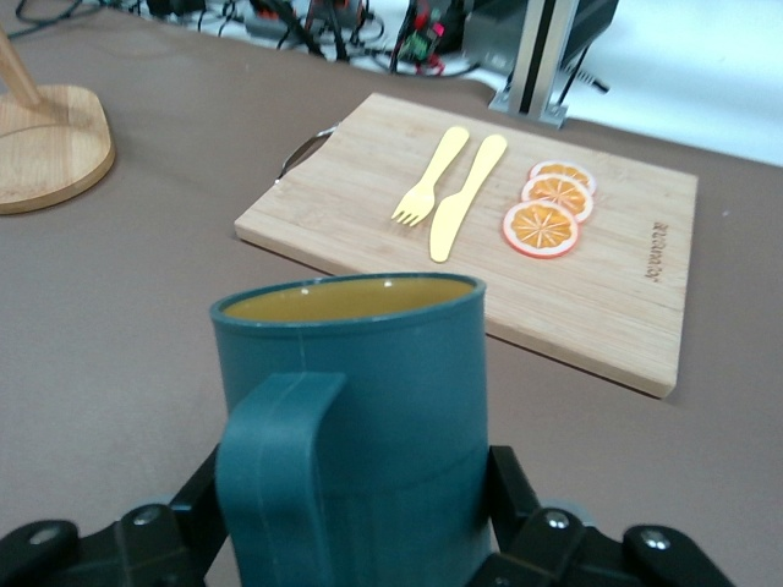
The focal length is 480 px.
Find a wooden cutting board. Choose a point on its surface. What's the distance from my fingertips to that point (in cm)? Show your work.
Where the fingertips would meet: pixel (365, 478), depth ≈ 16.4 cm
Wooden cutting board: pixel (596, 308), depth ≈ 32.1 cm
Ahead = object depth − fingertip depth = 32.1 − 16.4 = 15.7 cm
Right of the fingertips ≈ 14.7 cm
Down from the fingertips ≈ -5.5 cm
Total distance = √(ahead² + right² + down²) = √(15.7² + 14.7² + (-5.5)²) = 22.2 cm
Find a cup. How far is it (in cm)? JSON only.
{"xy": [351, 453], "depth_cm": 11.1}
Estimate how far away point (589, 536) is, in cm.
10.8
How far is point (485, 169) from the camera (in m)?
0.41
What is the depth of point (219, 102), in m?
0.53
